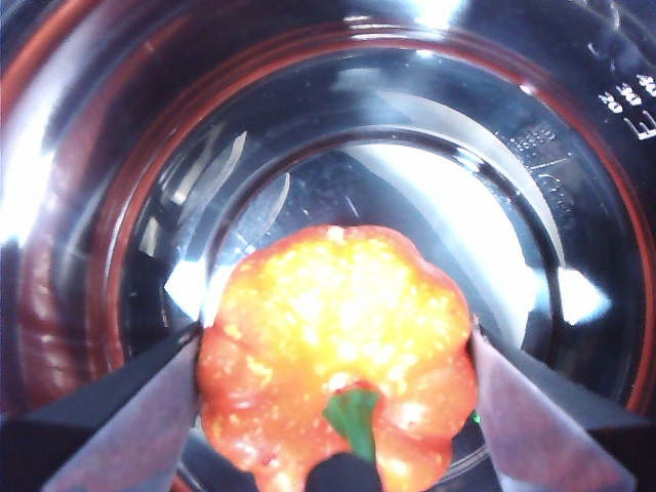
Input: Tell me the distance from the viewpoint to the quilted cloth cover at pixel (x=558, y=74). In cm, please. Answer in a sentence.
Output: This photo doesn't show any quilted cloth cover.
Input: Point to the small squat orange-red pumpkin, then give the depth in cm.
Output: (x=338, y=339), 10.7 cm
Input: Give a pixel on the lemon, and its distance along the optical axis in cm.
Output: I don't see any lemon in this image.
